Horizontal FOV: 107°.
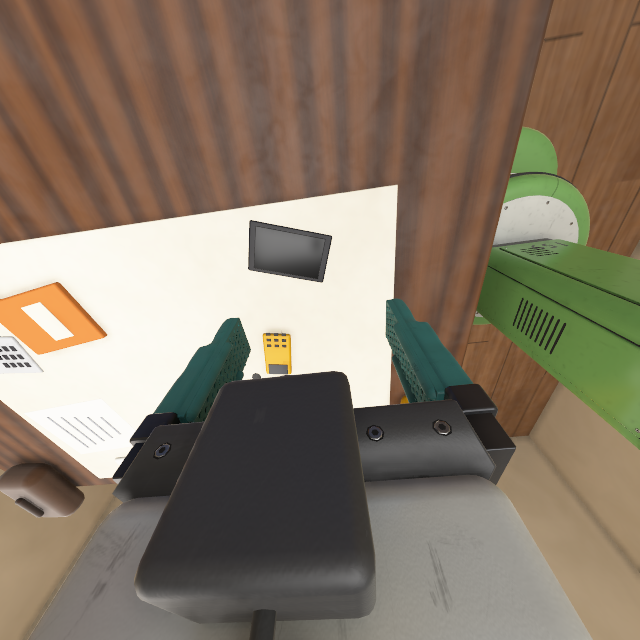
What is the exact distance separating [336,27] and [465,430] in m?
0.371

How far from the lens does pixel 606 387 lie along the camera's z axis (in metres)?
0.316

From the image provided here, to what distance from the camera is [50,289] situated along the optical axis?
371 mm

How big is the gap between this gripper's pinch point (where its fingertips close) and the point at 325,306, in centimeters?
24.5

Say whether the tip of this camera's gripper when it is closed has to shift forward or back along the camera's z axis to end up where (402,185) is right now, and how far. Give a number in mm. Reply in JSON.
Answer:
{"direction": "forward", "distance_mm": 153}

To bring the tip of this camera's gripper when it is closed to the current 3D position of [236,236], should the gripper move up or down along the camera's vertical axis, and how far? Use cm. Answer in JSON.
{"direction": "up", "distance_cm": 12.5}

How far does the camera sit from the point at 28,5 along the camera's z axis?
22.9 cm

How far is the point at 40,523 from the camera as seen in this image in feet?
4.624

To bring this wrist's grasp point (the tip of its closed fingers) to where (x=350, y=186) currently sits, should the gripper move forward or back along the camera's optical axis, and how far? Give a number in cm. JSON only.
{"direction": "forward", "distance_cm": 15.3}

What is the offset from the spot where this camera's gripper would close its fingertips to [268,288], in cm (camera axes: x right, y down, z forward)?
(-8.0, -5.6, 22.5)

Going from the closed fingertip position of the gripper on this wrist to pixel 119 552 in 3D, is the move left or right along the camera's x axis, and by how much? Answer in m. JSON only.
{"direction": "left", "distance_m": 0.038}

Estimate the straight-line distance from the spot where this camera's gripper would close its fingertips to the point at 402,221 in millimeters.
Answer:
259

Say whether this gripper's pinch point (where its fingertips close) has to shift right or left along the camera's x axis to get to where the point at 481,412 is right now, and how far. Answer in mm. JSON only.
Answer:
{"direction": "right", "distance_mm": 56}

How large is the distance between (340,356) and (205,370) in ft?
1.194

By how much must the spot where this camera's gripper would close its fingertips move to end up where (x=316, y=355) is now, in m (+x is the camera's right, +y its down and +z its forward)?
(-0.003, 0.065, 0.300)

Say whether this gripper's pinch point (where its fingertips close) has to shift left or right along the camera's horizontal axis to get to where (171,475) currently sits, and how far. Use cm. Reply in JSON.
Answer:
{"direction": "left", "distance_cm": 3.5}

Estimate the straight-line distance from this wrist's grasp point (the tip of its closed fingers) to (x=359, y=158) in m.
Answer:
0.255

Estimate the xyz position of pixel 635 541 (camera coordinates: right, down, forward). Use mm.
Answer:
(1622, 1139, 1203)

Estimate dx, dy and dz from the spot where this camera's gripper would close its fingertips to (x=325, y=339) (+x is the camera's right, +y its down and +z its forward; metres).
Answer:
(0.014, 0.032, 0.280)

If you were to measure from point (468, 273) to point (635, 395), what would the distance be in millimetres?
240
